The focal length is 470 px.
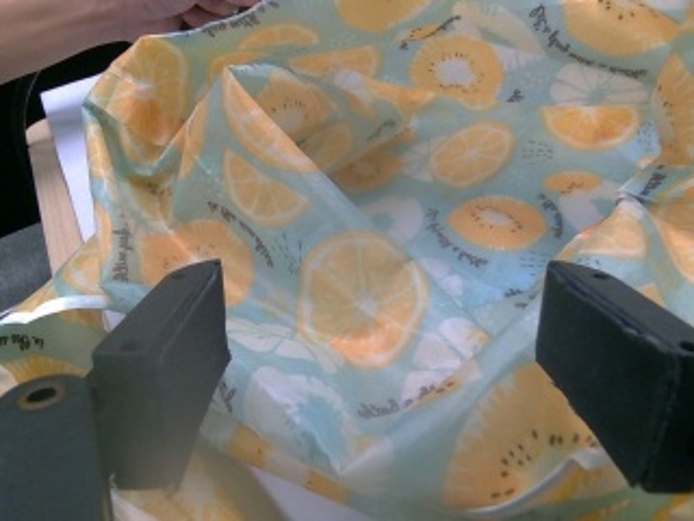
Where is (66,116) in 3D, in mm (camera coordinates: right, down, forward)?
(-282, -145, 465)

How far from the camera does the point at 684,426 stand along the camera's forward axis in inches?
2.64

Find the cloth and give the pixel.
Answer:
[402,196]

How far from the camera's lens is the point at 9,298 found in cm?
127.3

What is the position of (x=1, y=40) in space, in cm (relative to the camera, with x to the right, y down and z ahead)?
(-26.2, -16.7, 35.0)

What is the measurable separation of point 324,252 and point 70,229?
23.5cm

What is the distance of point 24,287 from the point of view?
1.297 meters

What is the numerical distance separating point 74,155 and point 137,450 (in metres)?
0.413

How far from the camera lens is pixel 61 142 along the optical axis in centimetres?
42.7

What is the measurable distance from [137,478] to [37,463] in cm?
2.3

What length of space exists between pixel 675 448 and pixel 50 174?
1.477 feet

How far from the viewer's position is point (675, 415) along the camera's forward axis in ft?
0.219

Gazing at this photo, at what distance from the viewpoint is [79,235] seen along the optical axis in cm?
32.3

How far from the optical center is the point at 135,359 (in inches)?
2.58

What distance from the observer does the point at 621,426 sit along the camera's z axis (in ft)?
0.246
